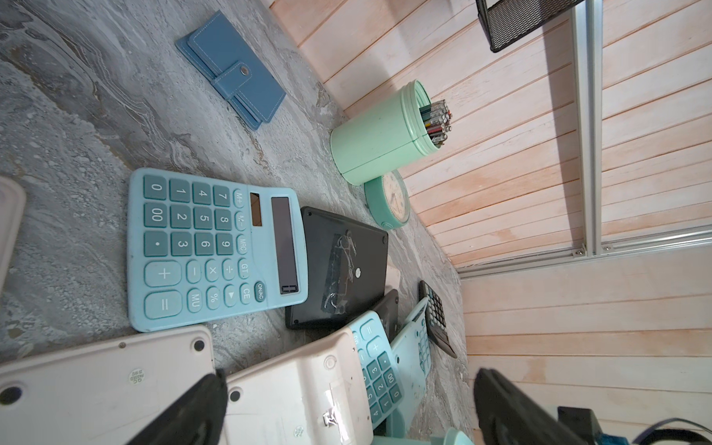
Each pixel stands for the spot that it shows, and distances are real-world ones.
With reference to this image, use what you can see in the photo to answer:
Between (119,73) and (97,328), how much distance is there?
188mm

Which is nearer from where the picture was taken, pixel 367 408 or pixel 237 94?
pixel 367 408

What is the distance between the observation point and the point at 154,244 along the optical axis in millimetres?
192

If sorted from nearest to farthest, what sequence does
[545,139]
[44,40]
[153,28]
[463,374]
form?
[44,40], [153,28], [545,139], [463,374]

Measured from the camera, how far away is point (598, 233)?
26.89 inches

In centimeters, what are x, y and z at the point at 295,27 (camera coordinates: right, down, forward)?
(-10.2, -30.4, 44.8)

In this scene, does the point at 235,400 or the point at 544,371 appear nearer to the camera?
the point at 235,400

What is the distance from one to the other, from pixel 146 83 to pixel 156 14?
3.01 inches

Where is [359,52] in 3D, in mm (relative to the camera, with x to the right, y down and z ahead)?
(4, -277, 470)

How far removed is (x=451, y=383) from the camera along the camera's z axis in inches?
24.60

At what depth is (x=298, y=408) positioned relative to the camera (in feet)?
0.74

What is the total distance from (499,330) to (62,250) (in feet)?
3.12

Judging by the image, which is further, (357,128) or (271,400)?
(357,128)

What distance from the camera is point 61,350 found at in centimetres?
15.2

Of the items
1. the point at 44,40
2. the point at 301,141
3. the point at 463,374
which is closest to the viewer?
the point at 44,40

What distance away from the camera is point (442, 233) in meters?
0.82

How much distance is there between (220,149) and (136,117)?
7.1 cm

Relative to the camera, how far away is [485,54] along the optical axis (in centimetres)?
45.8

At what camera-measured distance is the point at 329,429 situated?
0.763 ft

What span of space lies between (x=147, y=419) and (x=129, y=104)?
227 millimetres

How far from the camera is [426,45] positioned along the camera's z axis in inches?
17.90

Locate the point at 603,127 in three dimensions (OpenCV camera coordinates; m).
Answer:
(0.473, -0.169, 0.520)

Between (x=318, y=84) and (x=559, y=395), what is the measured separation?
887 mm
